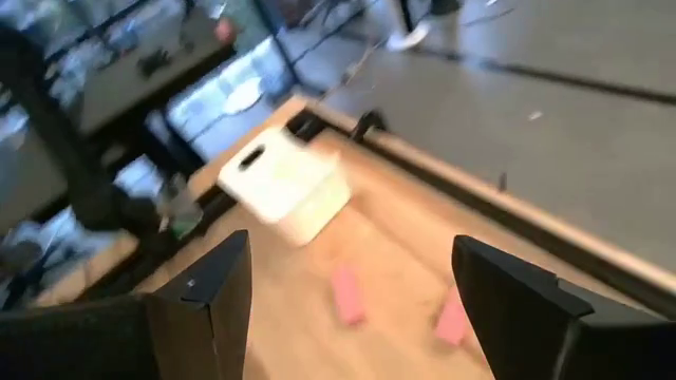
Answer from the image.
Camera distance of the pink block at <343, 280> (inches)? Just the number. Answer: 17.6
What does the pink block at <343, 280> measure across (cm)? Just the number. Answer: 3.4
